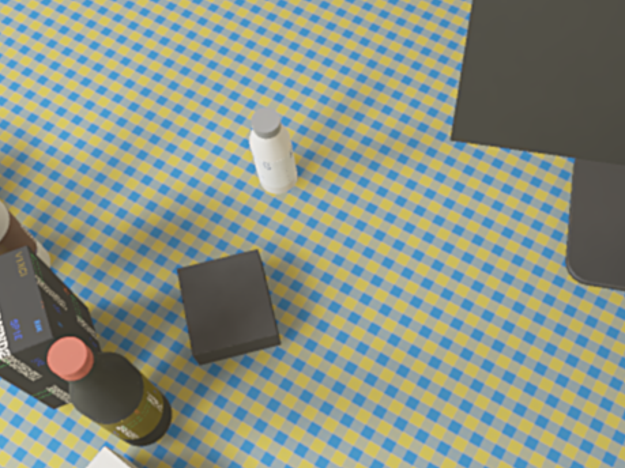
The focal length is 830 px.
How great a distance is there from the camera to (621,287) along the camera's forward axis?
2.875ft

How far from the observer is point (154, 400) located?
2.612 ft

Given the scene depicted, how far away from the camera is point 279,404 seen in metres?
0.861

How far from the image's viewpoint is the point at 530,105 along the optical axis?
74.6 cm

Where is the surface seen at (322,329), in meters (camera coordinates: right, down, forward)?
(0.011, 0.102, 0.890)

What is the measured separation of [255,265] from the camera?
884 millimetres

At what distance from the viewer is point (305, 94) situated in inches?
39.87

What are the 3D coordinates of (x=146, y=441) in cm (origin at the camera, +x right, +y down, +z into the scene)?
(-16.4, 20.6, 83.8)

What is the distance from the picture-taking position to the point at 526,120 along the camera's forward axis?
30.26 inches

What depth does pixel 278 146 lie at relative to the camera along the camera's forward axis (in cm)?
87.4

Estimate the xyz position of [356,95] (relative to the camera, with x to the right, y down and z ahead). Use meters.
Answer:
(0.053, -0.167, 1.007)

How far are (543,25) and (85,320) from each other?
539mm

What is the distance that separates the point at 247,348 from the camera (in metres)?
0.871
